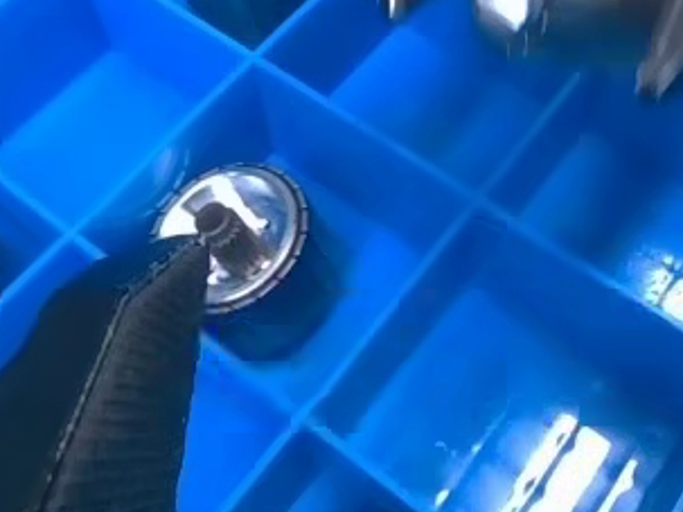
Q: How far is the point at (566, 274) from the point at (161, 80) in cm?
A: 11.3 centimetres
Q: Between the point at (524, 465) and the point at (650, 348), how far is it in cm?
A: 3.4 centimetres
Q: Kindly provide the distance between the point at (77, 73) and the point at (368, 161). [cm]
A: 8.4 centimetres
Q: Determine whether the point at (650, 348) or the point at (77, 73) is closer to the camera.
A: the point at (650, 348)
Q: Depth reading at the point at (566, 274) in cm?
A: 16.9 centimetres
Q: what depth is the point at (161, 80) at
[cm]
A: 22.2 centimetres
